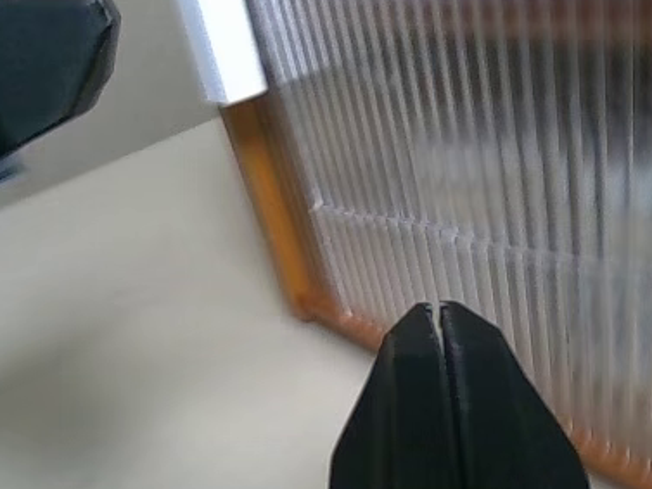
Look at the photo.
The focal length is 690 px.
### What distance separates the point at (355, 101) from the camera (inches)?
around 9.0 in

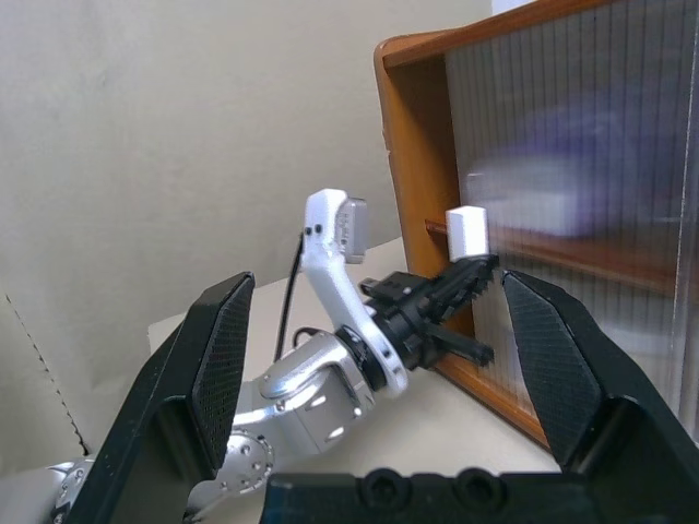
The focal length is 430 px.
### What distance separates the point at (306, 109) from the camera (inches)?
around 32.7 in

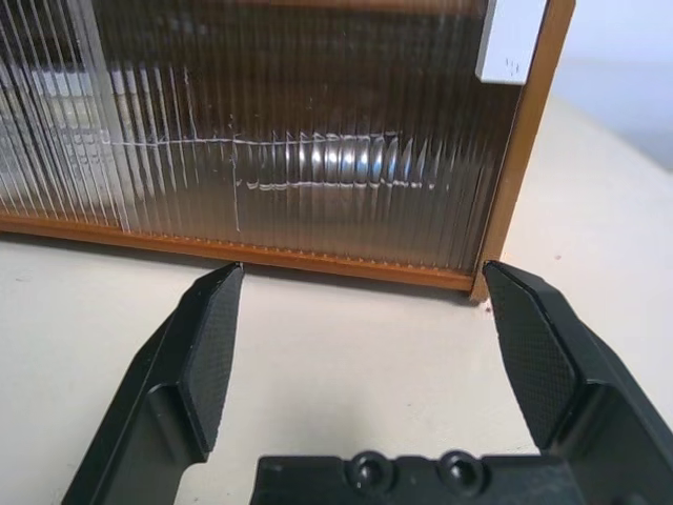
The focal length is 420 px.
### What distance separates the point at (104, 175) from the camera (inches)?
around 8.9 in

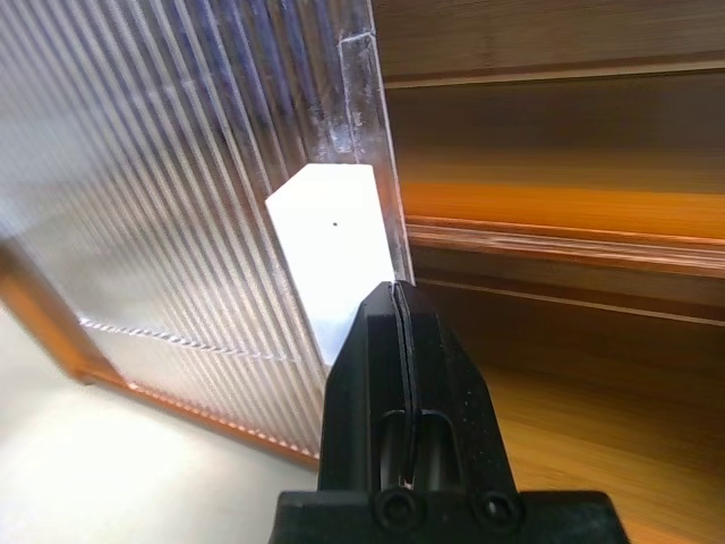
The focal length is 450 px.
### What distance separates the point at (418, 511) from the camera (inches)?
around 2.3 in

